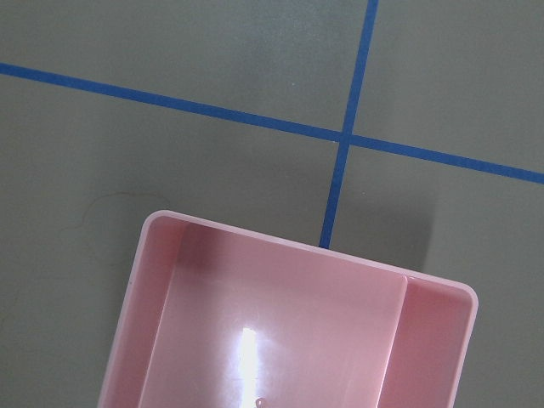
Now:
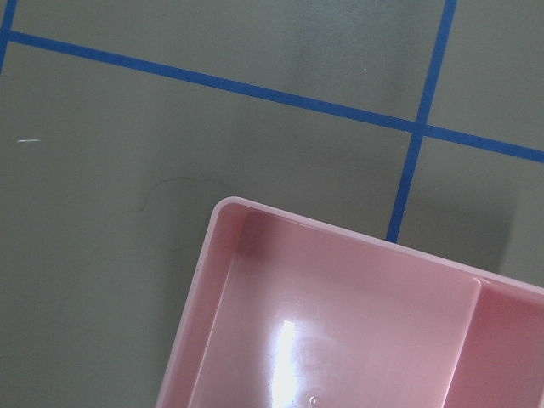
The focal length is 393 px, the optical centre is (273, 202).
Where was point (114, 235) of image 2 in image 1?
[53, 253]
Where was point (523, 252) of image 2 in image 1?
[443, 249]
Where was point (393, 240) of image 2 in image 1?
[325, 246]
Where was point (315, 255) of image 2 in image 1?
[254, 262]
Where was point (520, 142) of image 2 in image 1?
[436, 148]
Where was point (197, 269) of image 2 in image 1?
[130, 283]
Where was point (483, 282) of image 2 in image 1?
[408, 279]
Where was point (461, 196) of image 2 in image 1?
[386, 200]
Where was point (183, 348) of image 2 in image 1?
[120, 360]
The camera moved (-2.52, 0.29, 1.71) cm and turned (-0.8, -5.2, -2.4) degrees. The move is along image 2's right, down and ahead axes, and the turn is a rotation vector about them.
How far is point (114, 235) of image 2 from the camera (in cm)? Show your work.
Match in image 1: (53, 253)
Lens distortion: small
With the camera's turn undone = (53, 253) rotated by (0.8, 5.2, 2.4) degrees = (96, 237)
Parallax in x = 96 - 114 = -18 px
Pixels from centre = 96 - 273 = -177 px
Depth = (focal length * move right - pixels from centre * move ahead) / parallax = (393 * (-2.52) - (-177) * 1.71) / (-18) = (-990.36 - (-302.67)) / (-18) = -687.69 / (-18) = 38.2 cm
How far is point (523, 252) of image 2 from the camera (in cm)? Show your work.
Match in image 1: (443, 249)
Lens distortion: small
With the camera's turn undone = (443, 249) rotated by (0.8, 5.2, 2.4) degrees = (485, 254)
Parallax in x = 485 - 523 = -38 px
Pixels from centre = 485 - 273 = 212 px
Depth = (focal length * move right - pixels from centre * move ahead) / parallax = (393 * (-2.52) - 212 * 1.71) / (-38) = (-990.36 - 362.52) / (-38) = -1352.88 / (-38) = 35.6 cm
